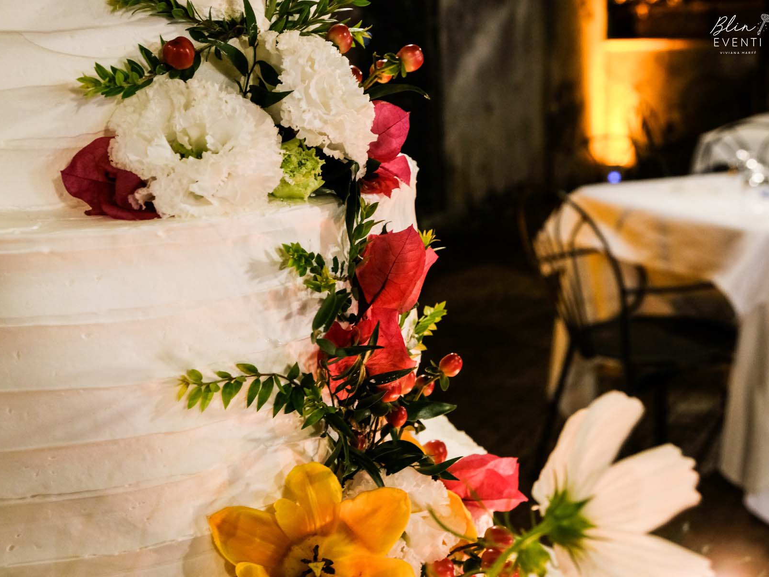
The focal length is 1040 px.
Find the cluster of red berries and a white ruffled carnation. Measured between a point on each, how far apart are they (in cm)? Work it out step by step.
Cluster of red berries: pixel (403, 55), depth: about 42.3 cm
White ruffled carnation: pixel (203, 144), depth: about 38.0 cm
Difference in the image plane: about 8.6 cm
Depth difference = 42.3 - 38.0 = 4.3 cm
Straight-line distance = sqrt(difference in the image plane^2 + depth difference^2) = sqrt(8.6^2 + 4.3^2) = 9.6 cm
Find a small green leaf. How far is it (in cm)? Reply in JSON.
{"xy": [392, 90], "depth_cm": 42.8}
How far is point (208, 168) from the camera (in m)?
0.370
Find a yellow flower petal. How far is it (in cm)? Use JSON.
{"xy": [249, 536], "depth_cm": 37.4}
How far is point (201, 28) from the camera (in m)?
0.402
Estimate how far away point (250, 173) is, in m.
0.376
